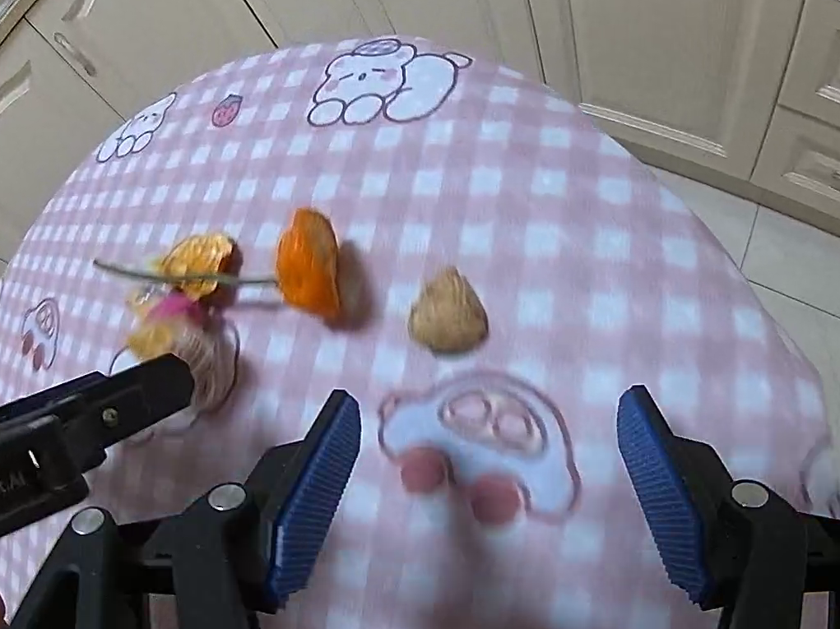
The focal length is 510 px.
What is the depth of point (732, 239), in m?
0.883
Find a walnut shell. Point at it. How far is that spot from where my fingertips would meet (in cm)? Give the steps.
Where the fingertips would meet: at (493, 407), depth ≈ 12.9 cm
Walnut shell: at (450, 312), depth ≈ 16.0 cm
Ahead = object depth - fingertip depth = 16.0 - 12.9 = 3.1 cm
Right of the fingertips ≈ -1.3 cm
Down from the fingertips ≈ -2.2 cm
Straight-line distance = sqrt(ahead^2 + right^2 + down^2) = sqrt(3.1^2 + (-1.3)^2 + (-2.2)^2) = 4.0 cm
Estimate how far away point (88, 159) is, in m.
0.288
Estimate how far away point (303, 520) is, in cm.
7.5
